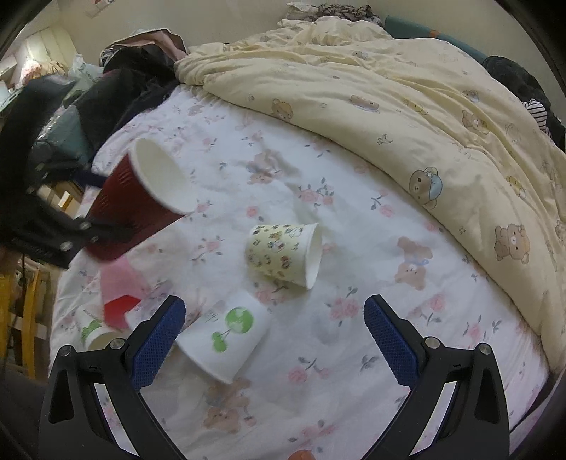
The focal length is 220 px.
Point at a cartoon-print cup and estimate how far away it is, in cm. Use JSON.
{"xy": [287, 253], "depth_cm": 20.5}
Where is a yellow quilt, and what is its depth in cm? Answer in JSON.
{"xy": [415, 107], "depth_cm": 29.2}
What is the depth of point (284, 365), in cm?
20.0
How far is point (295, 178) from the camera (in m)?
0.311
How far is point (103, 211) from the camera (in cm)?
14.4
